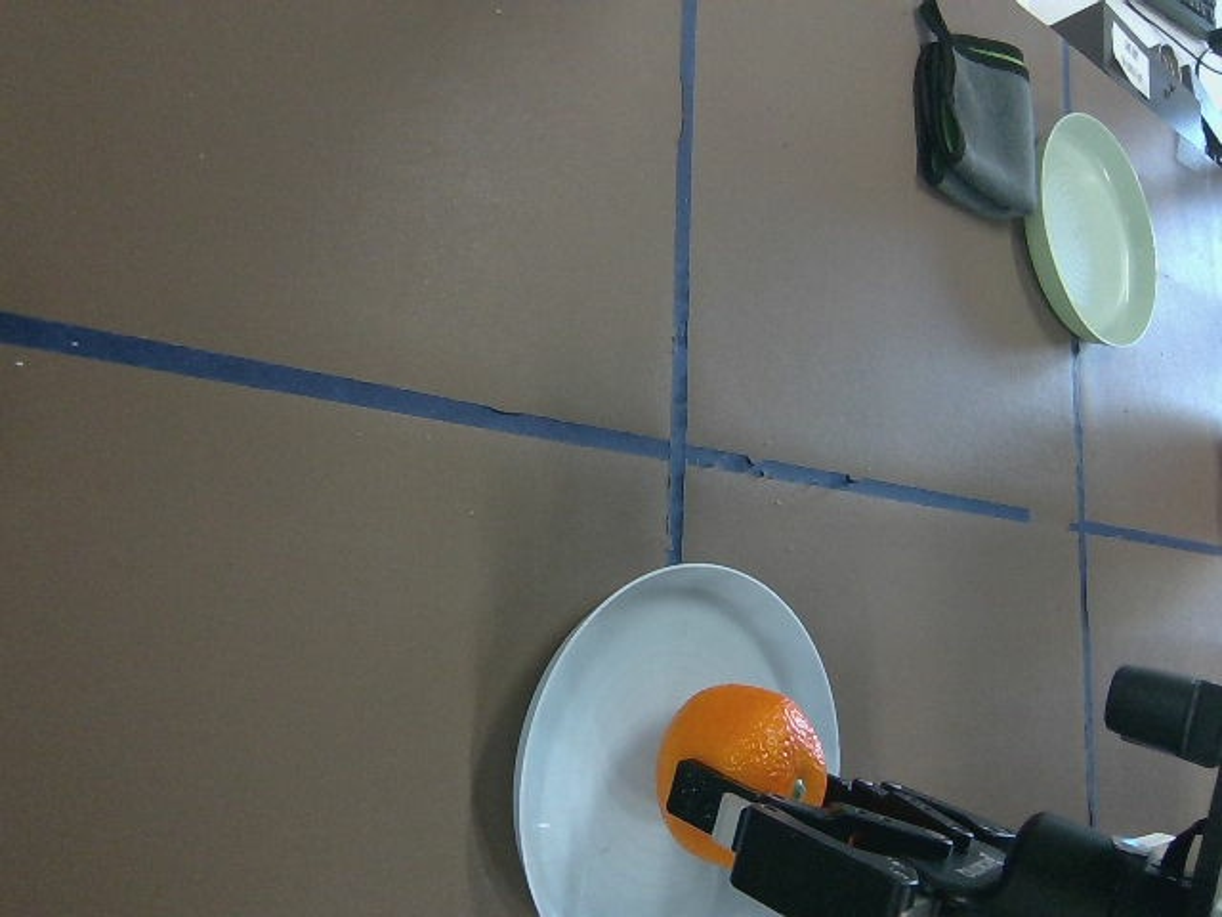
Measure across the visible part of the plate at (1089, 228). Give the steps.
True span ≈ 18.7 cm
Edges: (1065, 114), (1111, 345)
Apparent span = √((1111 − 1065)² + (345 − 114)²) = 236 px
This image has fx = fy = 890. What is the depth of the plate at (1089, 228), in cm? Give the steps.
Distance from the camera = focal length × true span ÷ apparent span = 890 × 18.7 ÷ 236 = 70.5 cm
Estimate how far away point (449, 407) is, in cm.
36.9
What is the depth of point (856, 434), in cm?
52.5
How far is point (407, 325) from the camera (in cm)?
36.1
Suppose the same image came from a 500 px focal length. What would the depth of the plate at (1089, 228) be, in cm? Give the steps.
Distance from the camera = focal length × true span ÷ apparent span = 500 × 18.7 ÷ 236 = 39.6 cm
